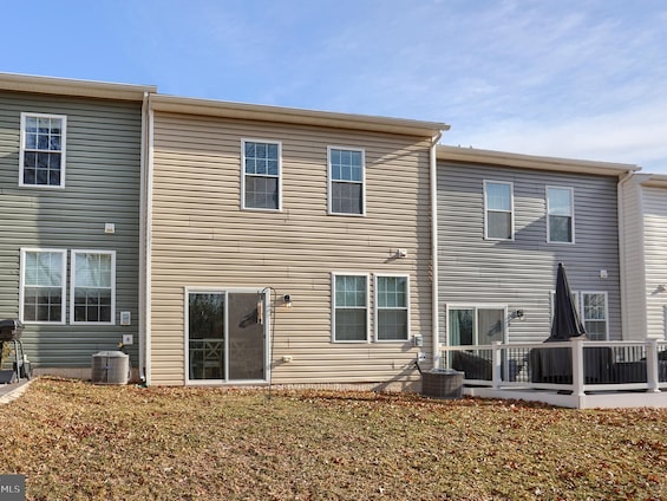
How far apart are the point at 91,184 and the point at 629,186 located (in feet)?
43.4

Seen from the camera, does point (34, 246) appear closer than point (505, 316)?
Yes

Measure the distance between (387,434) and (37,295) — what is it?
738cm

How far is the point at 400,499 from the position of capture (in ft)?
20.0

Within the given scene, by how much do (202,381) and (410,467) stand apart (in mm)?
6124

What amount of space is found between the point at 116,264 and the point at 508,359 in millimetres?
8378

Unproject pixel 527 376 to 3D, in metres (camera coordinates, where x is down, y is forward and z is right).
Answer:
(2.67, 13.83, 4.11)

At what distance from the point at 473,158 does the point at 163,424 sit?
1034 centimetres

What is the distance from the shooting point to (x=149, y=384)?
11.7m

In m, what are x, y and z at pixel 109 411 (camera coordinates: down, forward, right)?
(2.17, 8.65, -3.02)

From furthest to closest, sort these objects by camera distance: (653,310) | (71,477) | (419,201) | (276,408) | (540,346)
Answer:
(653,310)
(419,201)
(540,346)
(276,408)
(71,477)

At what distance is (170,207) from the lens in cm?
1221

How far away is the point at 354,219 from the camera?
44.4 feet

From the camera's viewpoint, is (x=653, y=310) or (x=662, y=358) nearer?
(x=662, y=358)

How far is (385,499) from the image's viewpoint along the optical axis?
6.05m

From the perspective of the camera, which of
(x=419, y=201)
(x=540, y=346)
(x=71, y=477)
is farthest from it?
(x=419, y=201)

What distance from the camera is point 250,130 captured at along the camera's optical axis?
12892 millimetres

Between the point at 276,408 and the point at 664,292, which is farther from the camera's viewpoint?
the point at 664,292

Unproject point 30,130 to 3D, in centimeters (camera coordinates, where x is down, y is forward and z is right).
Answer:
(-227, 1215, -575)

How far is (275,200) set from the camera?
42.6 ft

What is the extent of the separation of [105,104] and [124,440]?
7619 mm

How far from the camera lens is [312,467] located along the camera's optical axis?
6.68 m

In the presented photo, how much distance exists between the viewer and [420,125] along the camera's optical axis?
1382cm
